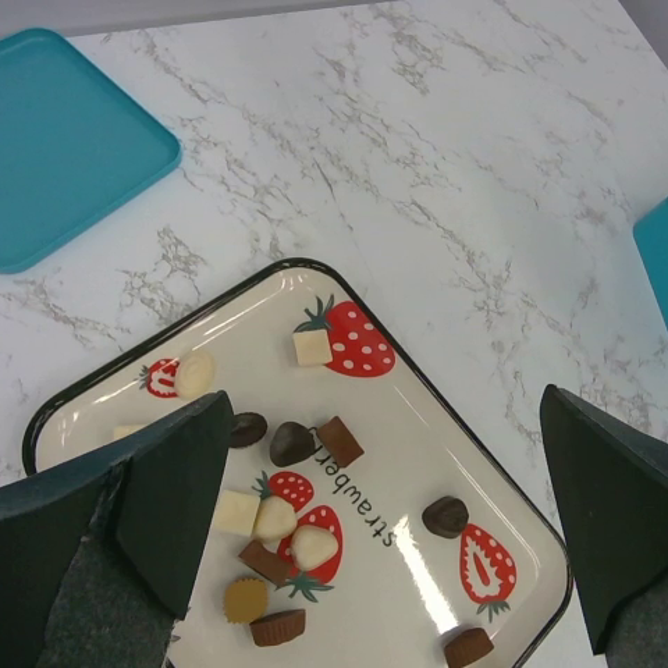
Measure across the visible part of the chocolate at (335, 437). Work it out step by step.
Physical size ≈ 3.5 cm
Endpoints: (325, 423), (353, 461)
Apparent size = √((353 - 325)² + (461 - 423)²) = 47 px
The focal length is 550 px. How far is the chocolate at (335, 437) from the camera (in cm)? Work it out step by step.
Distance = focal length · physical size / apparent size = 550 · 3.5 / 47 = 41.0 cm
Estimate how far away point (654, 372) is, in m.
0.53
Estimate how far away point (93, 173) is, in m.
0.46
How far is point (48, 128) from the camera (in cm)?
46.0
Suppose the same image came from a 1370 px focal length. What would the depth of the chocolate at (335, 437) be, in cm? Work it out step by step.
Distance = focal length · physical size / apparent size = 1370 · 3.5 / 47 = 102.0 cm
